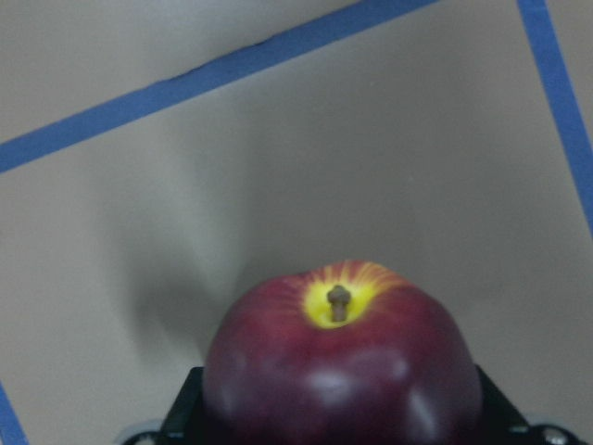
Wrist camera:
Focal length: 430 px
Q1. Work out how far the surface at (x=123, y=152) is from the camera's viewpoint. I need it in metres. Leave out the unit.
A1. 0.158

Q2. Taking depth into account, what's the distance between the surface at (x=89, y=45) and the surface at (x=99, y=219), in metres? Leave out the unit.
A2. 0.063

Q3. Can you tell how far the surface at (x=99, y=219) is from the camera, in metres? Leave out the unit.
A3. 0.160

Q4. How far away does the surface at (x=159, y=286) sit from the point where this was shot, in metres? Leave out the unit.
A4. 0.162

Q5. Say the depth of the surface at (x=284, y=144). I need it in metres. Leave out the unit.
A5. 0.158

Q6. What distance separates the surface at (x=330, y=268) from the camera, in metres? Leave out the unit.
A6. 0.151

